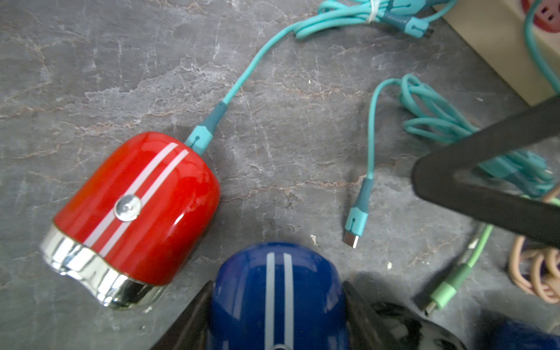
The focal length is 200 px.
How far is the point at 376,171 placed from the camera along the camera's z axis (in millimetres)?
133

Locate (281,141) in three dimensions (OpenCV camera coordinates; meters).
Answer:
(0.002, -0.022, 0.130)

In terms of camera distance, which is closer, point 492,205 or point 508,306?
point 492,205

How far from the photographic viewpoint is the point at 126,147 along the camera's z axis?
0.093 meters

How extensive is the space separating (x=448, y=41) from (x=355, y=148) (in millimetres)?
125

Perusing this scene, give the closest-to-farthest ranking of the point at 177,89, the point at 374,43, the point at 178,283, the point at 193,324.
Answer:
the point at 193,324, the point at 178,283, the point at 177,89, the point at 374,43

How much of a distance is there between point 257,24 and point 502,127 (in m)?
0.150

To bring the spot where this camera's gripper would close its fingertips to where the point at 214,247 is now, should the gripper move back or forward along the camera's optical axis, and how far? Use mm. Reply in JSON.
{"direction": "forward", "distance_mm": 19}

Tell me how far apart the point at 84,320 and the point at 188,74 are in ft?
0.470

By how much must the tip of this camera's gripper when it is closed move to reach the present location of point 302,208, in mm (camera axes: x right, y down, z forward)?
(16, -32, 28)

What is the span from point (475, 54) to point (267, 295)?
0.764 ft

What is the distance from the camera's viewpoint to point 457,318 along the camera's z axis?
12.1cm

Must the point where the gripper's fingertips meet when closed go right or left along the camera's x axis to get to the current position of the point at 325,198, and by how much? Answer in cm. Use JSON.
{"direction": "right", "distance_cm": 3.0}

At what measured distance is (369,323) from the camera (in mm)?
64

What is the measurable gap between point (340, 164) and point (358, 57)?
81 millimetres

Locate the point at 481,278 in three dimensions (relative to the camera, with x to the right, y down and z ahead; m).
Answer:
(0.133, 0.062, 0.127)

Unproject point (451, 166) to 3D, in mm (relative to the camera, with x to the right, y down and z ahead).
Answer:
(67, -4, 75)

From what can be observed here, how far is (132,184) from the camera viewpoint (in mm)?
85

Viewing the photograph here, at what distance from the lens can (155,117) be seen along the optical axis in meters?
0.124

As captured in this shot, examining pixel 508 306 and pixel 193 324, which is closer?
pixel 193 324

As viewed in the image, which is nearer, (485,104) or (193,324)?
(193,324)

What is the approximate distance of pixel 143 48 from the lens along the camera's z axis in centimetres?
13.2

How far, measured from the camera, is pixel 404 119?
14.3 cm

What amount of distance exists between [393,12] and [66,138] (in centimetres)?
22.4

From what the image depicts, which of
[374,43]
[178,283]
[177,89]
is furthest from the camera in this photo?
[374,43]

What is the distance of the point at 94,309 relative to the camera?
10.2cm

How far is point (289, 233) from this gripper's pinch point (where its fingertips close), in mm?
31
